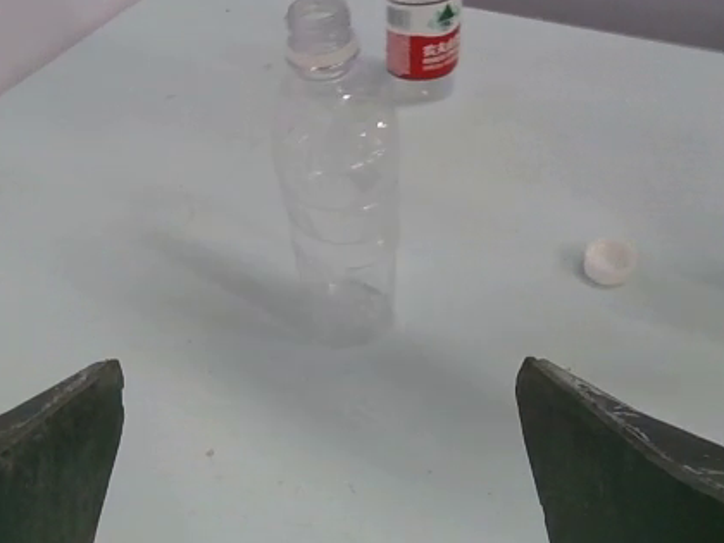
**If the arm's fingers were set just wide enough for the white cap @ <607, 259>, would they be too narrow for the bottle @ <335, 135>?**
yes

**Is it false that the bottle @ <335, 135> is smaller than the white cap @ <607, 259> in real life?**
yes

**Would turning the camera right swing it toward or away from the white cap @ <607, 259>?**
toward

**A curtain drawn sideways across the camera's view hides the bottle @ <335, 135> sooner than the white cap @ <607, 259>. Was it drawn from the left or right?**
left

